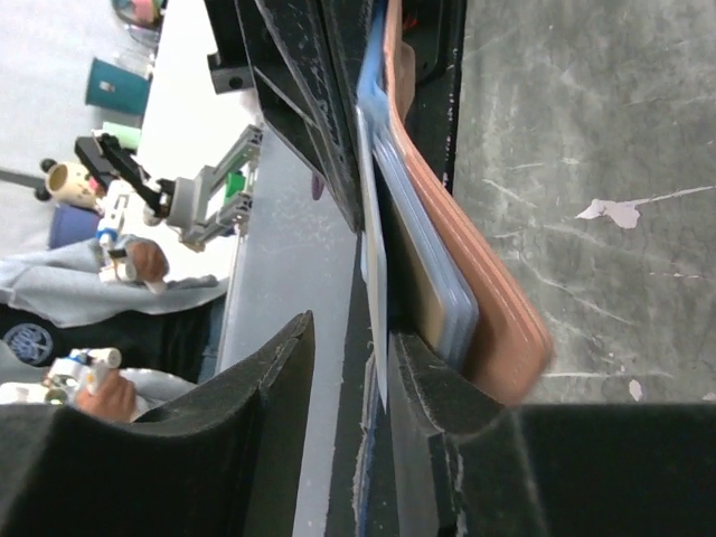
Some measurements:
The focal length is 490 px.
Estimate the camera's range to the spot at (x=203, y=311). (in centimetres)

around 115.7 centimetres

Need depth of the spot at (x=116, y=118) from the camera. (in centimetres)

around 259.7 centimetres

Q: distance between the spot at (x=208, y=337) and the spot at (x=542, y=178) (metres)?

around 0.996 metres

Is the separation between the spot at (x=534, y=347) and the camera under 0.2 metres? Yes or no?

yes

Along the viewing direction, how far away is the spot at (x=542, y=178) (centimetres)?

around 27.3 centimetres

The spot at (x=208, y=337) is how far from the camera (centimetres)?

around 113.5 centimetres

